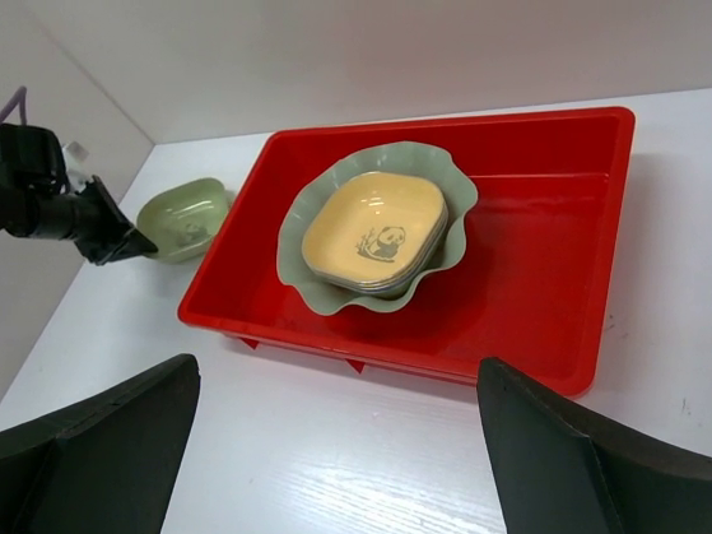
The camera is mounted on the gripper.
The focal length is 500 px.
How broad is the pale green scalloped plate at (445,190)?
About 21.0 cm.
What's the range from the camera to the red plastic bin?
Around 50.1 cm.
Estimate how far from the lens the yellow plate at (377,230) is.
The yellow plate at (377,230) sits about 56.9 cm away.
distance from camera to the pale green scalloped plate at (445,190)?
I'd estimate 52.8 cm.
